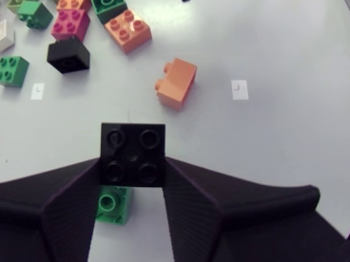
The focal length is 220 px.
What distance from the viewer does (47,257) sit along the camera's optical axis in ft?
0.118

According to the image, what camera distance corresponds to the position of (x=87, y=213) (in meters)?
0.072

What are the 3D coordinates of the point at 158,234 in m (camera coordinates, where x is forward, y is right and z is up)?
(0.169, -0.010, -0.088)

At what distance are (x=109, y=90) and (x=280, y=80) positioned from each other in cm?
16.3

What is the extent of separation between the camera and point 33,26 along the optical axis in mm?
191

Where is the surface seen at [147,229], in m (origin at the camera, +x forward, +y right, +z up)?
(0.169, -0.020, -0.084)

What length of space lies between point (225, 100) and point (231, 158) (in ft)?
0.161

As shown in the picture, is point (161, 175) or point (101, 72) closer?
point (161, 175)

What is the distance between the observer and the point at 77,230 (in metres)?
0.060

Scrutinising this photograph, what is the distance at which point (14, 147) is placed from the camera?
177 millimetres

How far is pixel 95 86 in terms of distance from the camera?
0.614 ft

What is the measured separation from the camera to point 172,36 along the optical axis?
0.639 ft

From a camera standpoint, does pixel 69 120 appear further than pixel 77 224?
Yes

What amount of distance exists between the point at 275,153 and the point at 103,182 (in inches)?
5.83

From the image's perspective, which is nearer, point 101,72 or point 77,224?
point 77,224

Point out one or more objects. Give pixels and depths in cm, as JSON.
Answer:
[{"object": "black brick", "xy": [132, 144], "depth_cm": 10.8}, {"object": "green brick", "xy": [112, 206], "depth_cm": 15.4}]

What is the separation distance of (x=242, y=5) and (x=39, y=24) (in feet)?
0.763

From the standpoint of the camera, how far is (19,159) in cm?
17.6
